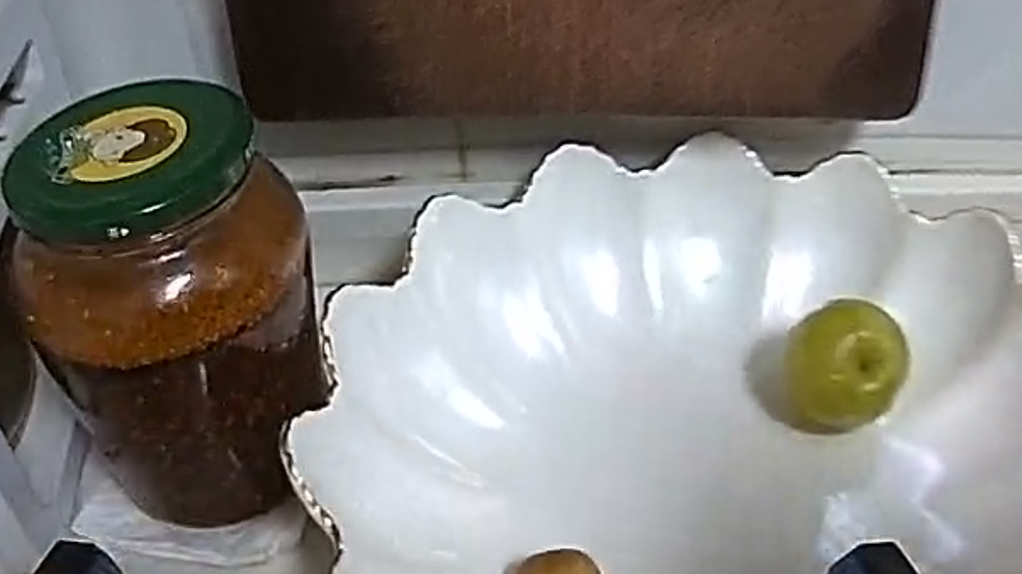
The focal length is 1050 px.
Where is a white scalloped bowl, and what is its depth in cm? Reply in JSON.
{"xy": [566, 367], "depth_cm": 40.4}
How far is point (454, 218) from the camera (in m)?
0.396
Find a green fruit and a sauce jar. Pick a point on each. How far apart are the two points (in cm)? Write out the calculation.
Green fruit: pixel (847, 352), depth ≈ 35.3 cm
Sauce jar: pixel (160, 252), depth ≈ 29.9 cm
Gap in the image plane ≈ 22.7 cm
Depth gap = 35.3 - 29.9 = 5.4 cm
Straight-line distance = sqrt(gap in the image plane^2 + depth gap^2) = sqrt(22.7^2 + 5.4^2) = 23.3 cm
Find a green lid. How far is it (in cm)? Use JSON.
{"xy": [150, 153], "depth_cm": 30.6}
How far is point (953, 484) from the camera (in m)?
0.349
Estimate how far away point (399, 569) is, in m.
0.308
